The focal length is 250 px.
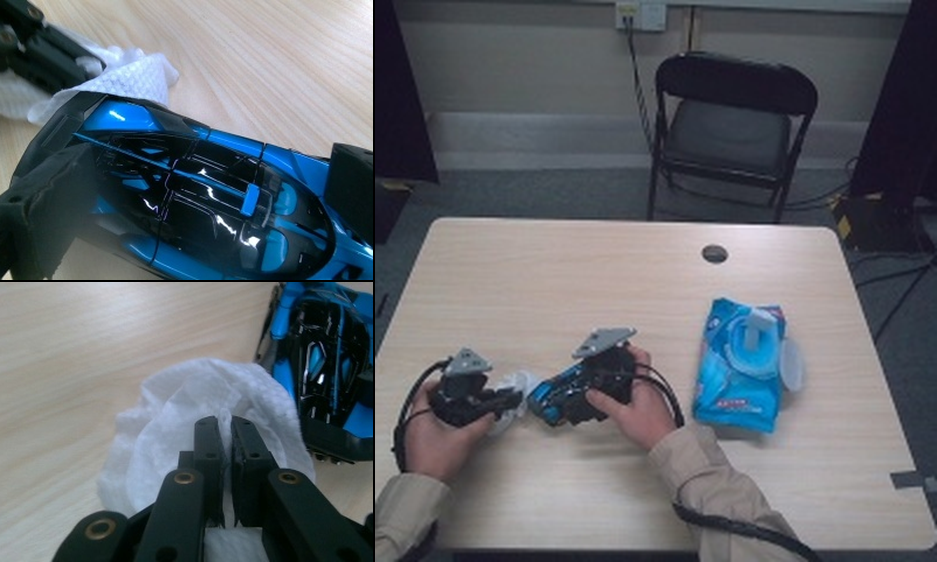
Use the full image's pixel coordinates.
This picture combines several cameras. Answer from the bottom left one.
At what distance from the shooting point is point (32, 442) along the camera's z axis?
0.379ft

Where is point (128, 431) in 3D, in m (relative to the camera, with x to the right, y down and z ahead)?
(-0.024, 0.004, 0.109)

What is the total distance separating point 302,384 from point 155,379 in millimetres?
68

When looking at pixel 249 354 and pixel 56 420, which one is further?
pixel 249 354

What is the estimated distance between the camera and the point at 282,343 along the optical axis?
122 millimetres

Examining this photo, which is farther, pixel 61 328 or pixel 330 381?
pixel 61 328

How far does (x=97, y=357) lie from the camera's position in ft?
0.46

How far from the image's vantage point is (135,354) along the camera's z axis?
0.14 meters

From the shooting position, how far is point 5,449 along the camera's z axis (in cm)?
11.3

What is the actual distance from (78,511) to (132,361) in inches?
3.17

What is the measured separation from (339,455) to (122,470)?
83 millimetres

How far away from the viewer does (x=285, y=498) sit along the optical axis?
59mm

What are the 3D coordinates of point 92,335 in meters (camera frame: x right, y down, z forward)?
(-0.054, -0.050, 0.148)

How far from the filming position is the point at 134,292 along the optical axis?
0.555ft

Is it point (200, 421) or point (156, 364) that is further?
point (156, 364)

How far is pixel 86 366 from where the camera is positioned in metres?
0.14

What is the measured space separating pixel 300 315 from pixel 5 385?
0.15 m

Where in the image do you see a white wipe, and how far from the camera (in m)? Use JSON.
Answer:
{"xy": [183, 405], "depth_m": 0.103}
